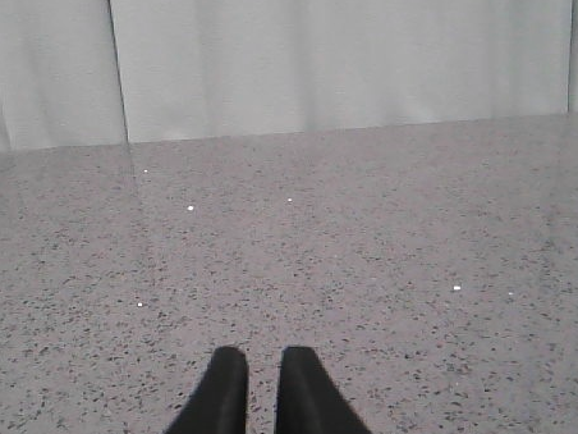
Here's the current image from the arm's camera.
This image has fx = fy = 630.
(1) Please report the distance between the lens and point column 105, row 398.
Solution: 0.263 m
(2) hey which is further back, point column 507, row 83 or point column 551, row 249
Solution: Point column 507, row 83
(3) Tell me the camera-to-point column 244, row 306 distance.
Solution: 0.326 m
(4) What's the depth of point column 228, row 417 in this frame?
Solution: 0.086 m
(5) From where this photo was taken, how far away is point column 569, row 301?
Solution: 0.314 m
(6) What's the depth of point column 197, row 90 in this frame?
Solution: 0.626 m
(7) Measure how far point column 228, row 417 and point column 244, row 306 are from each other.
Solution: 0.242 m
